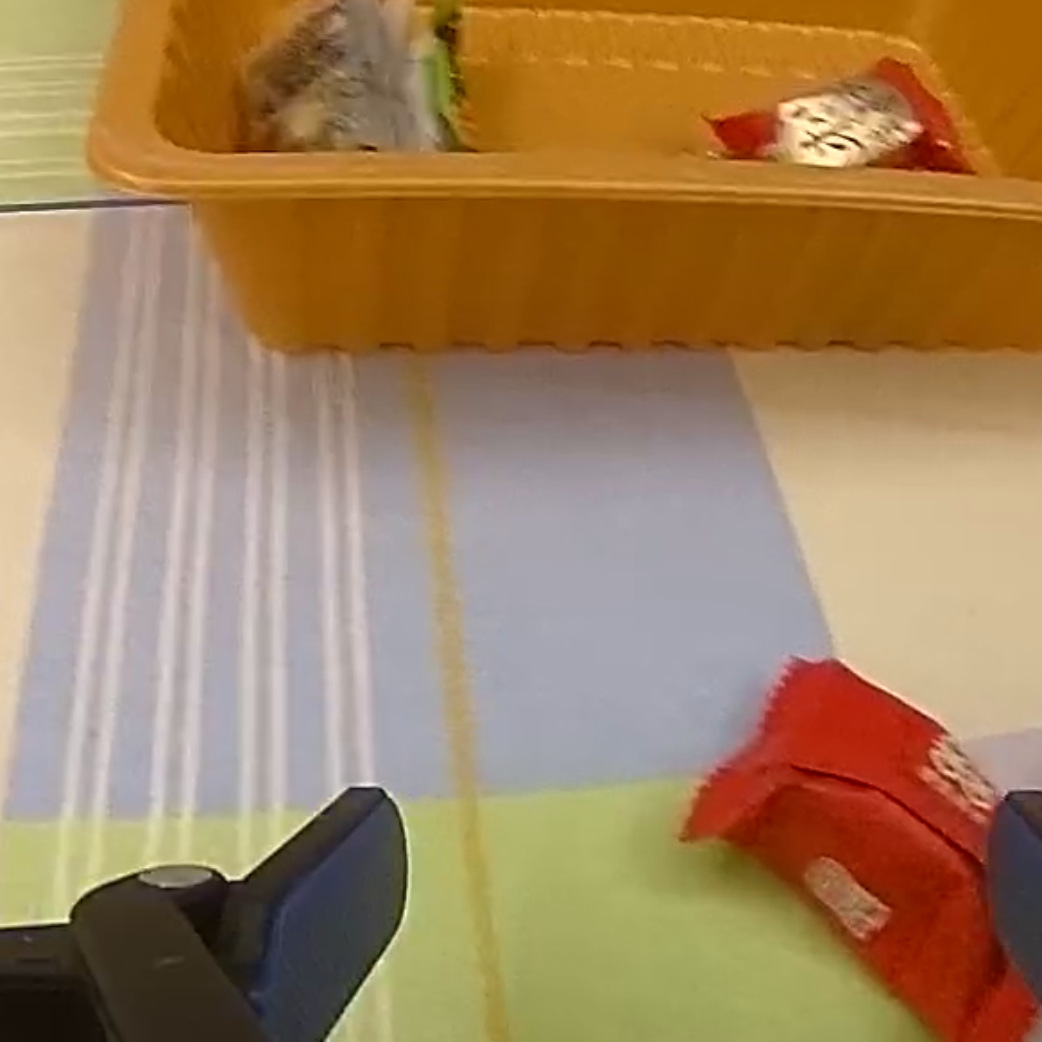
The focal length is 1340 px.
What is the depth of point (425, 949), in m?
0.192
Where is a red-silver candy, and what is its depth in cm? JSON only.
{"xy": [833, 122], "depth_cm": 34.0}
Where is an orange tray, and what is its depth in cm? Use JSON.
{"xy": [702, 280], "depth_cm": 28.2}
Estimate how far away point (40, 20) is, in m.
0.367
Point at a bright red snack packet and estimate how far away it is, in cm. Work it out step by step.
Position in the image: (869, 853)
Edge pixels: (840, 936), (976, 768)
Apparent size = sqrt((976 - 840)**2 + (936 - 768)**2) = 216 px
Actual size ~ 3.4 cm
Depth = focal length * actual size / apparent size = 1340 * 3.4 / 216 = 21.1 cm
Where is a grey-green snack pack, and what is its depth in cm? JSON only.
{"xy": [362, 74], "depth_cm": 28.4}
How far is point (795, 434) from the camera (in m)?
0.295
